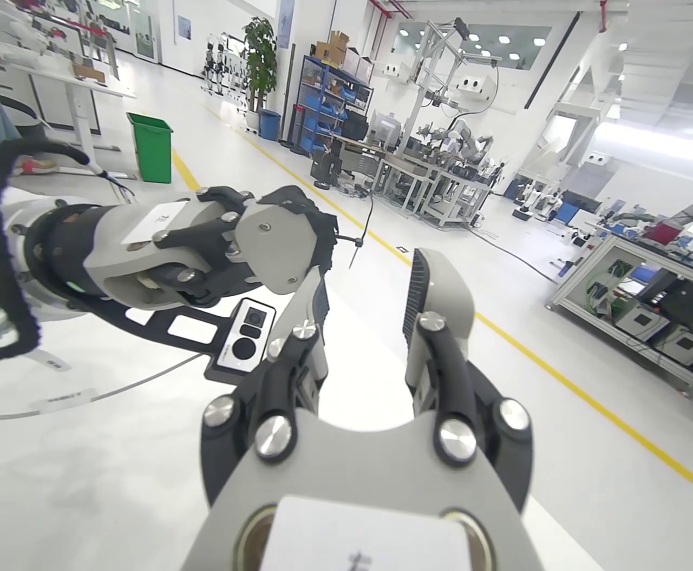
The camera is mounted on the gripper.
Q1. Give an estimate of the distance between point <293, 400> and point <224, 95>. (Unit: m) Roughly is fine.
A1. 7.25 metres.

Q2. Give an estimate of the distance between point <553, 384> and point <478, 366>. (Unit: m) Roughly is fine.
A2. 0.57 metres.

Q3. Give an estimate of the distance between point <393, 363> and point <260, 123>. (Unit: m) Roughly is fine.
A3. 5.52 metres.

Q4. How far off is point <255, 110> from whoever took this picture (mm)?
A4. 4793 millimetres.

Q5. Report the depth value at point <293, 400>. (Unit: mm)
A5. 65 millimetres.

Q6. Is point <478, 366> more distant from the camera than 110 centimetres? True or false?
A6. True.

